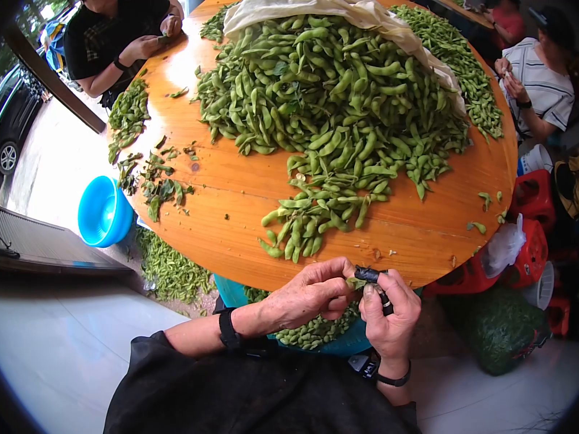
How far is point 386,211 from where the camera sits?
1.095ft

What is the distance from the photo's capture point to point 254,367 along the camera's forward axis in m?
0.244

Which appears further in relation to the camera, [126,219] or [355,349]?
[126,219]

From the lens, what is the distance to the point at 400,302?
0.218 meters

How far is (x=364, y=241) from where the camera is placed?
32.4 cm

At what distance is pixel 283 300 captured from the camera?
24.6 cm

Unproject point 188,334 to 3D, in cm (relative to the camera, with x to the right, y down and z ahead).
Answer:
(-14.9, 17.3, 26.8)

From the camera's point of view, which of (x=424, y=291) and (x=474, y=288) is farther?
(x=424, y=291)

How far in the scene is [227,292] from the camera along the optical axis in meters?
0.373

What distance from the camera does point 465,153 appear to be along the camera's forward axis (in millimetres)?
350

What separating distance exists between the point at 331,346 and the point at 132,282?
3.861 ft

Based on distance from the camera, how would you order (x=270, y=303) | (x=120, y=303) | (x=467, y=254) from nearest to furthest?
1. (x=270, y=303)
2. (x=467, y=254)
3. (x=120, y=303)

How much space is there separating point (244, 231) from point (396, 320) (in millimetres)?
242

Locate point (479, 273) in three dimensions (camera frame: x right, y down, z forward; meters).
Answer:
(0.725, 0.234, 0.598)

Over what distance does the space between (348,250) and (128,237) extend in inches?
50.30

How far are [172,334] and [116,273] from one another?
116.5 cm

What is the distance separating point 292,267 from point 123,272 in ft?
4.052

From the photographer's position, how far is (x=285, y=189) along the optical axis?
343 millimetres

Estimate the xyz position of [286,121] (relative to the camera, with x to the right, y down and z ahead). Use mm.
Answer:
(-6, -146, 318)

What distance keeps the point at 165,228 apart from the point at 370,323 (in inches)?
13.26

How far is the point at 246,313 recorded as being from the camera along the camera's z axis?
0.260m

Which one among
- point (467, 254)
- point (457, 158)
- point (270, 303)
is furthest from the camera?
point (457, 158)
